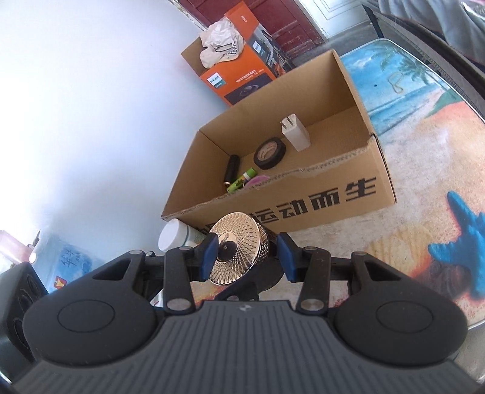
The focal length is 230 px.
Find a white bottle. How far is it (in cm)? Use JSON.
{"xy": [173, 238], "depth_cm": 28.0}
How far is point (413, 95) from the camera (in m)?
0.261
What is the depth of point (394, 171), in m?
0.234
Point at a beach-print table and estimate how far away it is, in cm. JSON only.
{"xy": [424, 121], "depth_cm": 22.9}
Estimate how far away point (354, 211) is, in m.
0.233
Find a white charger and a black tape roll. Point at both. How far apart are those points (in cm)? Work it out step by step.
White charger: pixel (296, 132), depth: about 34.6 cm
Black tape roll: pixel (270, 153), depth: about 41.6 cm
Gap across the image: about 4.2 cm
Depth gap = 41.6 - 34.6 = 7.0 cm
Total distance = sqrt(gap across the image^2 + depth gap^2) = sqrt(4.2^2 + 7.0^2) = 8.2 cm
